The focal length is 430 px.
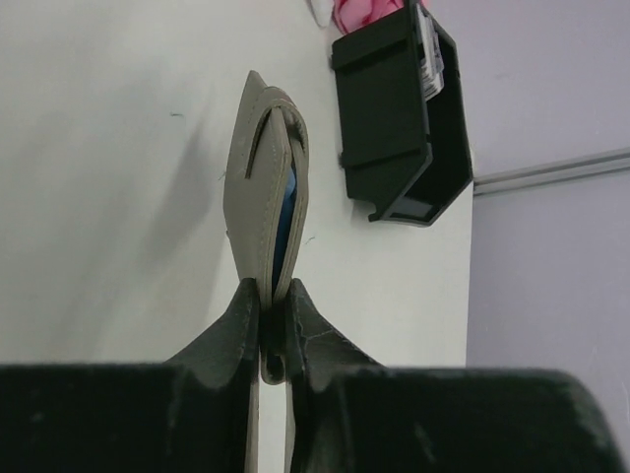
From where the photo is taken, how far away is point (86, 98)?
18.9 centimetres

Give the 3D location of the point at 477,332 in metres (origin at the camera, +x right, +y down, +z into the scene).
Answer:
(0.251, 0.149, 0.681)

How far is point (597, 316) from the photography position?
1.990 feet

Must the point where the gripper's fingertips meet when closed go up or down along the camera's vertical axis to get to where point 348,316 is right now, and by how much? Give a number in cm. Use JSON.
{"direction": "down", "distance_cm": 4.8}

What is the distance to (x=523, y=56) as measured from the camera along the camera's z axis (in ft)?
1.91

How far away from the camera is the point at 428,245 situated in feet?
1.70

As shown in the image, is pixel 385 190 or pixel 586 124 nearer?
pixel 385 190

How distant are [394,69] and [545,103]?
398mm

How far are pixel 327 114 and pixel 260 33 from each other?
9.1 centimetres

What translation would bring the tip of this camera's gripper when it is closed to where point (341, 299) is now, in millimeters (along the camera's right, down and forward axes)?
(35, 33, 198)

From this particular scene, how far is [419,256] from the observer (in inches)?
19.35

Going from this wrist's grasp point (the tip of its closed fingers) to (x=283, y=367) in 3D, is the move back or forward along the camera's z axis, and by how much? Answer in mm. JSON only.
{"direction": "back", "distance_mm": 26}

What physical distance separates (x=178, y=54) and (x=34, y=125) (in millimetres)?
99

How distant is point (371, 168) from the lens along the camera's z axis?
1.181ft

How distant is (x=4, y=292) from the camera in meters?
0.15

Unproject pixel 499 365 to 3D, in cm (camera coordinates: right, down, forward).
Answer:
(26.7, 18.7, 64.0)

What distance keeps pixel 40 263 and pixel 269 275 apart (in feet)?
0.35

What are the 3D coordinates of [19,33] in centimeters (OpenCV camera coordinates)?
(-12.5, -8.6, 16.8)

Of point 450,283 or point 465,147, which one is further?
point 450,283

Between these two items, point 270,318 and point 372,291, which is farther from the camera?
point 372,291

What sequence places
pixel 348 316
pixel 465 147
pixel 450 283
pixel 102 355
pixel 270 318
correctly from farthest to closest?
pixel 450 283
pixel 465 147
pixel 348 316
pixel 102 355
pixel 270 318

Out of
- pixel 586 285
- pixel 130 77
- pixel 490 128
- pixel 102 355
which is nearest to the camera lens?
pixel 102 355

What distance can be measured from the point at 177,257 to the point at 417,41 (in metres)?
0.25

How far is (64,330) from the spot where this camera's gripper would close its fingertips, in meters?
0.09

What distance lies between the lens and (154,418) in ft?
0.11

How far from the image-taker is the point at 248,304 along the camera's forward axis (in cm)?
11.3

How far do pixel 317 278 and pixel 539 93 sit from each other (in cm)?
49.4
